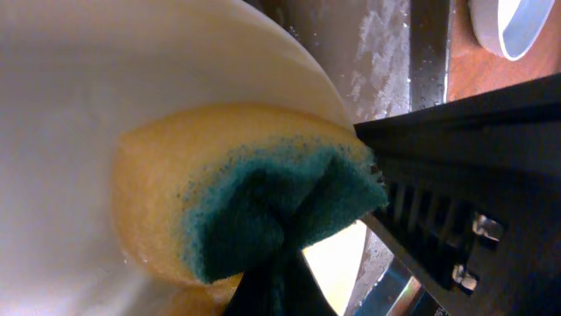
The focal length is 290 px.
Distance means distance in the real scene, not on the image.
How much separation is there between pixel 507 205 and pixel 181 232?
0.252 feet

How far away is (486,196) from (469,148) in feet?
0.038

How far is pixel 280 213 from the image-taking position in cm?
8.6

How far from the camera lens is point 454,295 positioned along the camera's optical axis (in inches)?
3.18

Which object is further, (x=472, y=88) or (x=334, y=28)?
(x=472, y=88)

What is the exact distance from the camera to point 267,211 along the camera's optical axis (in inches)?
3.31

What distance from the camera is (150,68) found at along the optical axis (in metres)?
0.074

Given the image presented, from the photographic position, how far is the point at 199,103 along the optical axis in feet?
0.273

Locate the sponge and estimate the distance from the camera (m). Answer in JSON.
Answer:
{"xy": [254, 211], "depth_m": 0.081}

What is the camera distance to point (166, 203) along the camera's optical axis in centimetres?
7.0

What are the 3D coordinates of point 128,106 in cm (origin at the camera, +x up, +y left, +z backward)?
(1.3, 4.0, -7.3)

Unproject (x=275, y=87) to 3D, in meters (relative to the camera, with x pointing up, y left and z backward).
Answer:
(0.022, 0.002, -0.090)

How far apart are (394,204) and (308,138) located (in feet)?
0.128

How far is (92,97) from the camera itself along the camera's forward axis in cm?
6.8

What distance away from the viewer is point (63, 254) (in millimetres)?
72

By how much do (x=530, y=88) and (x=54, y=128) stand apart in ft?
0.374

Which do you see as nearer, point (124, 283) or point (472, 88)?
point (124, 283)

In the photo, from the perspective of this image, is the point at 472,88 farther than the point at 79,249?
Yes
